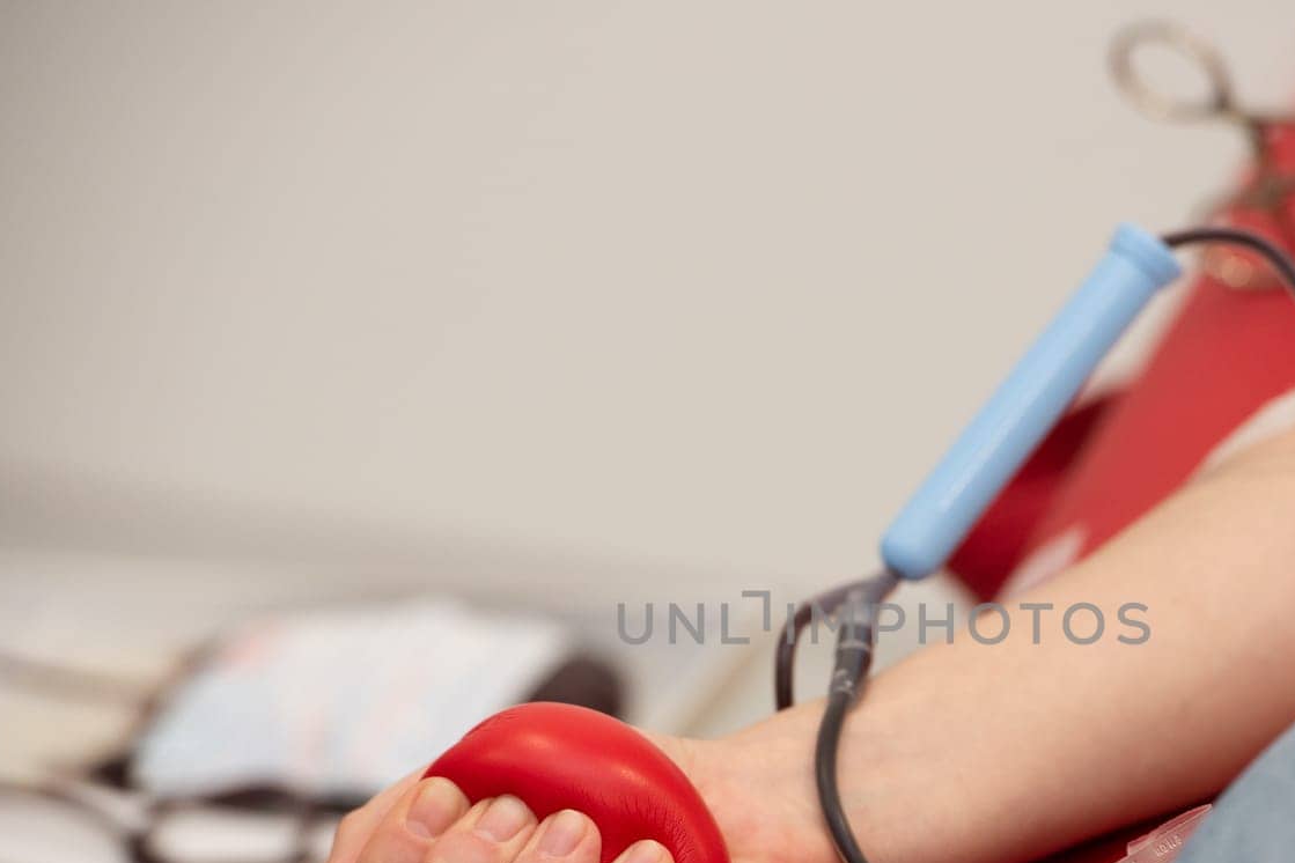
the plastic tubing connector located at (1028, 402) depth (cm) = 50.4
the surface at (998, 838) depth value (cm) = 48.3
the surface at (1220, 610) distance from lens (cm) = 49.7
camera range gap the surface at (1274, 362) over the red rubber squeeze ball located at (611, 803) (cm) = 21.9
